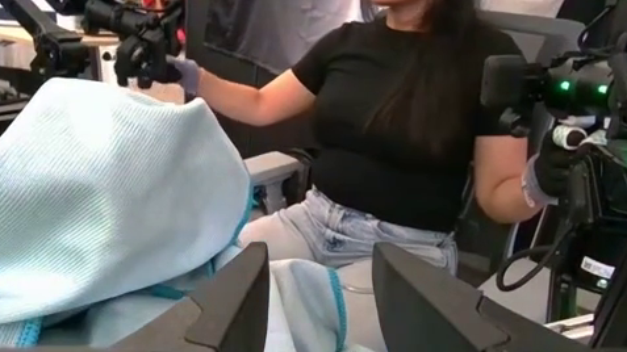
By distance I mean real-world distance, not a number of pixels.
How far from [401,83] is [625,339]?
62.2cm

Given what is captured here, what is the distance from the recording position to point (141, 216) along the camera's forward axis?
16.5 centimetres

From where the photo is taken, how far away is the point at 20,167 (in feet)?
0.445

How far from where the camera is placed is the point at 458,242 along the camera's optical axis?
88.9 centimetres

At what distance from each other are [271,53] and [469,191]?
70.50 inches

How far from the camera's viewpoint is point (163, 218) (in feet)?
0.584

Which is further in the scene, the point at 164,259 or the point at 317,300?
the point at 317,300

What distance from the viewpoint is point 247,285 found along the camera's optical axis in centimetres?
7.8

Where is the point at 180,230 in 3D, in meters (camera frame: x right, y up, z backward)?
(-0.061, -0.025, -0.191)

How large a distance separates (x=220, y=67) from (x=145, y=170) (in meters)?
2.572

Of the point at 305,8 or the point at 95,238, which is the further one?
the point at 305,8

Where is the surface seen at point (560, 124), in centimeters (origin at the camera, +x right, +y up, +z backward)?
(23.2, 4.9, -41.8)

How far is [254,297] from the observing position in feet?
0.260

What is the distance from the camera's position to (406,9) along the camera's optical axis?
754 mm

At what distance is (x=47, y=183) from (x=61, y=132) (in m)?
0.020

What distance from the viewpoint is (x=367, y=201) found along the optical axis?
82.0cm

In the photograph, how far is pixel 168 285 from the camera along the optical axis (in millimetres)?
202

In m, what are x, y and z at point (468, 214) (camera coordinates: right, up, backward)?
(0.309, -0.078, -0.874)

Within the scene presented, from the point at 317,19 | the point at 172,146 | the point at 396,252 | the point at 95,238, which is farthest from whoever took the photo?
the point at 317,19

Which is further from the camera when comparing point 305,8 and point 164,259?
point 305,8

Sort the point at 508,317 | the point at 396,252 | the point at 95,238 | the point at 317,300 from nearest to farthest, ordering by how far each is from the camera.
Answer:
the point at 508,317
the point at 396,252
the point at 95,238
the point at 317,300

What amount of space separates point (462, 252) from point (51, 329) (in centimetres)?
83.3

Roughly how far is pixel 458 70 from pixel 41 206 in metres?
0.719
